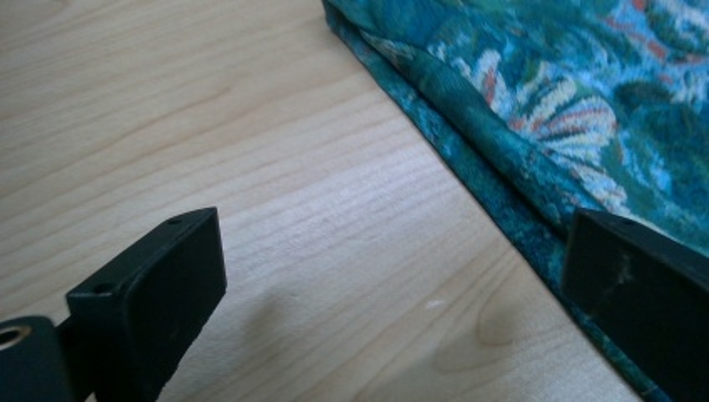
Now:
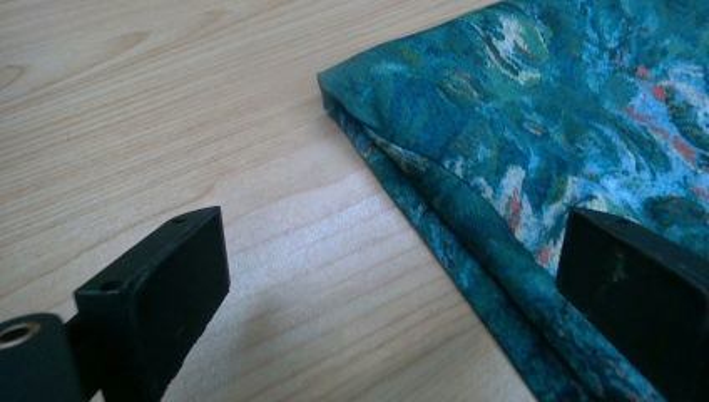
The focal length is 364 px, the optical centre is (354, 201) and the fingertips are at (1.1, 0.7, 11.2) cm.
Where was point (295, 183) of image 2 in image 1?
[300, 82]
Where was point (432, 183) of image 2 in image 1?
[418, 68]
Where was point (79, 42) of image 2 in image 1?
out of view
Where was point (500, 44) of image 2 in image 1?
out of view
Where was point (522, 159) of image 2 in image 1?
[498, 45]
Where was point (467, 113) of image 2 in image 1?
[450, 10]
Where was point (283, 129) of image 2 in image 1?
[290, 42]
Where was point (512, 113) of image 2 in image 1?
[495, 18]
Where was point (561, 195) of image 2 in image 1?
[533, 75]
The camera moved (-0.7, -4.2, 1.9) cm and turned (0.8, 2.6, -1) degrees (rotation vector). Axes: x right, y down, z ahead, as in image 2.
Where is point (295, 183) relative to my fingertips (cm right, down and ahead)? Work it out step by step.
In image 1: (300, 82)
Lens distortion: small
Corrected for the turn = (300, 82) rotated by (-0.8, -2.6, 1) degrees = (285, 86)
Disparity in y = 86 - 183 = -97 px
Pixels from centre = 86 - 201 = -115 px
Depth = (focal length × move down - pixels from centre × move ahead) / disparity = (364 × (-4.2) - (-115) × 1.9) / (-97) = (-1528.8 - (-218.5)) / (-97) = -1310.3 / (-97) = 13.5 cm
Right of the camera = (x - centre x) × depth / focal length = (295 - 354) × 13.5 / 364 = -2.2 cm
Down from the camera = (y - centre y) × depth / focal length = (183 - 201) × 13.5 / 364 = -0.7 cm
From the fingertips = (right, down, depth) - fingertips = (-2.2, -0.7, 13.5) - (1.1, 0.7, 11.2) = (-3.3, -1.4, 2.3) cm
Is that point where the fingertips would close? no
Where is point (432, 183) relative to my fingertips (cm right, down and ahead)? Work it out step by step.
In image 1: (418, 68)
Lens distortion: small
Corrected for the turn = (418, 68) rotated by (-0.8, -2.6, 1) degrees = (403, 76)
Disparity in y = 76 - 183 = -107 px
Pixels from centre = 76 - 201 = -125 px
Depth = (focal length × move down - pixels from centre × move ahead) / disparity = (364 × (-4.2) - (-125) × 1.9) / (-107) = (-1528.8 - (-237.5)) / (-107) = -1291.3 / (-107) = 12.1 cm
Right of the camera = (x - centre x) × depth / focal length = (432 - 354) × 12.1 / 364 = 2.6 cm
Down from the camera = (y - centre y) × depth / focal length = (183 - 201) × 12.1 / 364 = -0.6 cm
From the fingertips = (right, down, depth) - fingertips = (2.6, -0.6, 12.1) - (1.1, 0.7, 11.2) = (1.5, -1.3, 0.9) cm
Is that point where the fingertips would close? maybe
